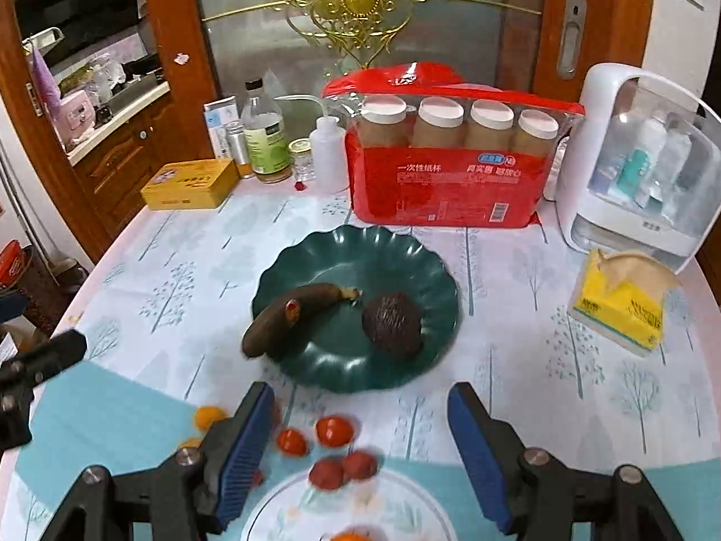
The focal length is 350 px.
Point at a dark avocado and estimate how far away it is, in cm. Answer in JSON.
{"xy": [391, 326], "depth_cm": 33.6}
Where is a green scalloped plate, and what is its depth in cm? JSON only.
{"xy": [359, 247], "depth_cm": 46.0}
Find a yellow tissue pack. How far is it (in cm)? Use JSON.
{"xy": [621, 297], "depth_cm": 33.2}
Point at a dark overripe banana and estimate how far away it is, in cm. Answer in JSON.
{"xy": [291, 315], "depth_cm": 36.4}
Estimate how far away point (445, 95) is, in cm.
34.7
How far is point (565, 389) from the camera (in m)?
0.330
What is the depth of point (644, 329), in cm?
31.6
